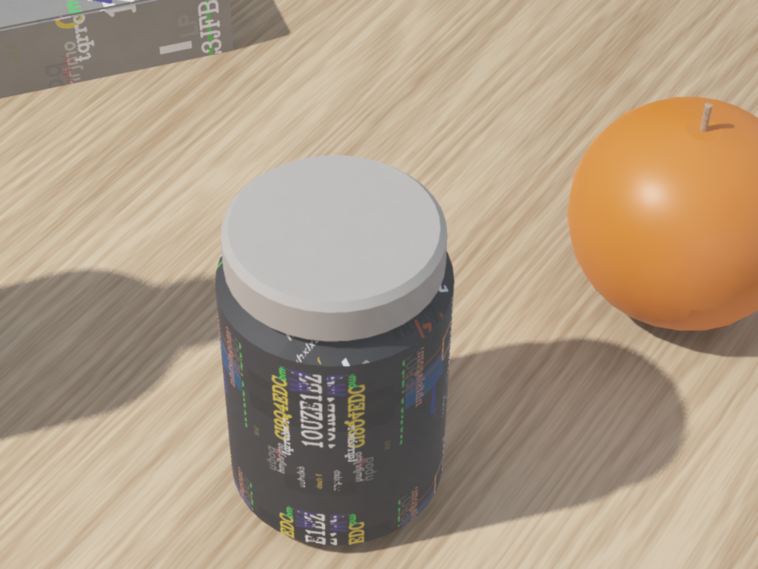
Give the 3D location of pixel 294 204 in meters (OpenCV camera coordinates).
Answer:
(-0.023, -0.022, 0.439)

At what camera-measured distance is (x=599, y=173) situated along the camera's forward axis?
52.1 centimetres

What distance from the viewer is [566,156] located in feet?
2.03

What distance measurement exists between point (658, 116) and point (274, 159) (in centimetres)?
16.1

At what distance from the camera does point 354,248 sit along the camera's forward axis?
0.43 metres

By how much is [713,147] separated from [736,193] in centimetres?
1.7

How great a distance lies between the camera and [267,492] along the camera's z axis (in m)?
0.47

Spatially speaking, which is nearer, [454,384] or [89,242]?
[454,384]

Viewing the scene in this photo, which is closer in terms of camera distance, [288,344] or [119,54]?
[288,344]

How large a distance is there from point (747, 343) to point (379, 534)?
154 mm

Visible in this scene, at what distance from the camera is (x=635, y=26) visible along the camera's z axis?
67.8cm

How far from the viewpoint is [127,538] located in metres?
0.49

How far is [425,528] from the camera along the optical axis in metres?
0.49

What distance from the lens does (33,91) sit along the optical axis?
0.64 metres

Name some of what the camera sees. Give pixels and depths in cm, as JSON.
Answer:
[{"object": "jar", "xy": [335, 347], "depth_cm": 42.5}]

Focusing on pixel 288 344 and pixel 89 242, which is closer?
pixel 288 344

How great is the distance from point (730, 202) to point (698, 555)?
0.11 meters

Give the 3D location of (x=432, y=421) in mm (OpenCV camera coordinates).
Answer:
(16, 40, 466)
